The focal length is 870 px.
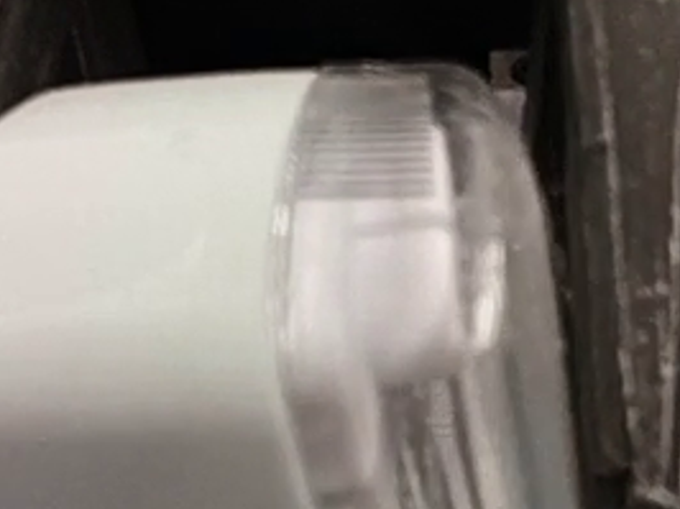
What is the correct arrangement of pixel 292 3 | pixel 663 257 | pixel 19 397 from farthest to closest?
pixel 292 3, pixel 663 257, pixel 19 397

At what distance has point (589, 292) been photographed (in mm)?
64

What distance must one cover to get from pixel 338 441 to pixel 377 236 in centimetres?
1.1

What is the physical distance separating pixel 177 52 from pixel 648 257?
81mm

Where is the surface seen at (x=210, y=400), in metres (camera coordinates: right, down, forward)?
(-0.006, 0.007, 0.039)

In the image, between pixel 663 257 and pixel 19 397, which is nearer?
pixel 19 397

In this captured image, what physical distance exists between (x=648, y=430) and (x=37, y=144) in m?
0.05

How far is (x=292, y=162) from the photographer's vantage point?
48mm

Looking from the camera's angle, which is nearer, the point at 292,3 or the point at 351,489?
the point at 351,489

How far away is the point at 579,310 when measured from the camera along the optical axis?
6.5cm

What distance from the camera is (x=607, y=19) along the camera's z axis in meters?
0.07

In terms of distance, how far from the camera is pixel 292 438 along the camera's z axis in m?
0.04

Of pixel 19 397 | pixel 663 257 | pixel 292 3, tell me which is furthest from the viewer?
pixel 292 3

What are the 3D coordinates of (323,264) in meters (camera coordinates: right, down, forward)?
(-0.001, 0.001, 0.044)

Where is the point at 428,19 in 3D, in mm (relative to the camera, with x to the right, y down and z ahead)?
(12, -33, 118)

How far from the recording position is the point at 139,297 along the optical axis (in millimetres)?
41

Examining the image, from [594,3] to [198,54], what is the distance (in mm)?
67

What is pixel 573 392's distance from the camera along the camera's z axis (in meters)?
0.06

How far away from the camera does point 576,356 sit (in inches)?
2.50

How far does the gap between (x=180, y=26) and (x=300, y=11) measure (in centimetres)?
1.7

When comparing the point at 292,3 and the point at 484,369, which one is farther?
the point at 292,3

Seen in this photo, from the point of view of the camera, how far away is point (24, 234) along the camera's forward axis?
0.148ft

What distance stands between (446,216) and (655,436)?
0.084 feet
